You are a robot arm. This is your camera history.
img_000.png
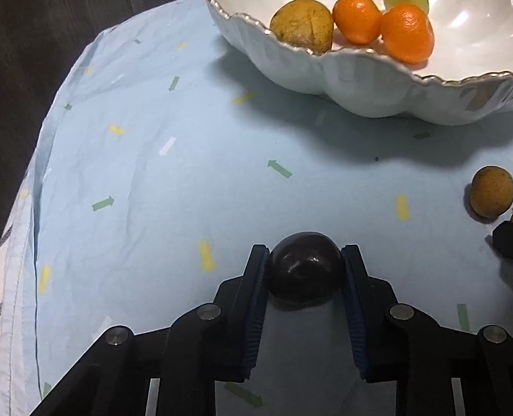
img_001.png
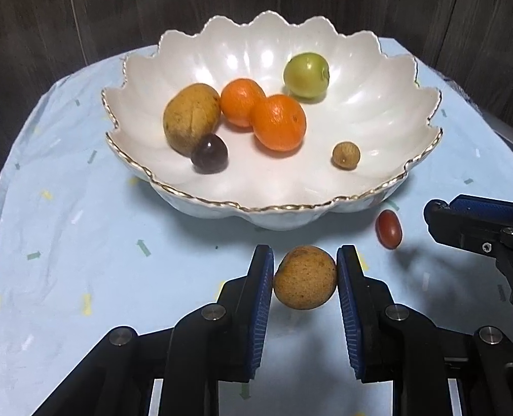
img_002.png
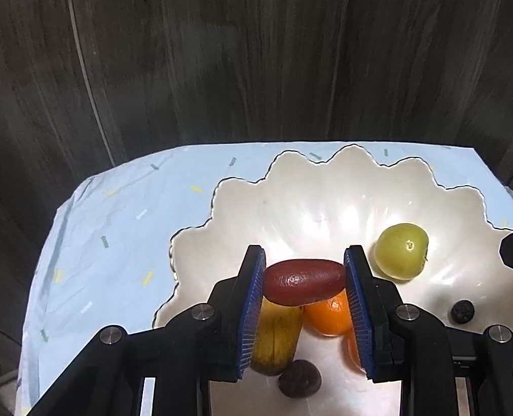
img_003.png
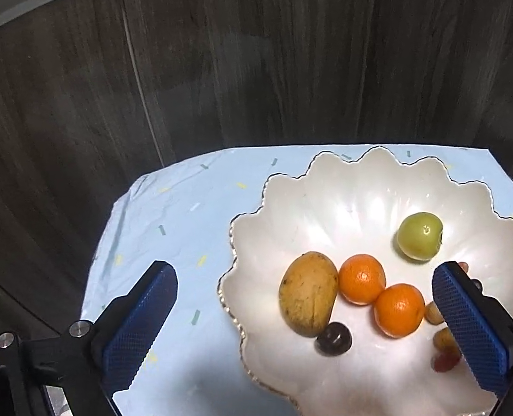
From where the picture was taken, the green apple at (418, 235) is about 10.3 inches away.
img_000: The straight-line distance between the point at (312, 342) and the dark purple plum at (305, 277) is 1.2 inches.
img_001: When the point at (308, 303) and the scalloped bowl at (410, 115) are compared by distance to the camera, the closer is the point at (308, 303).
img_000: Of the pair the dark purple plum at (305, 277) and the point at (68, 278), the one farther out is the point at (68, 278).
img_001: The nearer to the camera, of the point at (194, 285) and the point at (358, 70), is the point at (194, 285).
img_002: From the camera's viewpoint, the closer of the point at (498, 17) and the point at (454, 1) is the point at (498, 17).
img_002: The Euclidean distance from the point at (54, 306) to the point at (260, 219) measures 8.4 inches.
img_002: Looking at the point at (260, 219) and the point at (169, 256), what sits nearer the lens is the point at (169, 256).
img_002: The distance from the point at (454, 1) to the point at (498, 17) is 2.8 inches.
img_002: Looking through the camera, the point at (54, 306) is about 9.3 inches away.
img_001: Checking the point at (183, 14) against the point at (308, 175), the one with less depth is the point at (308, 175).
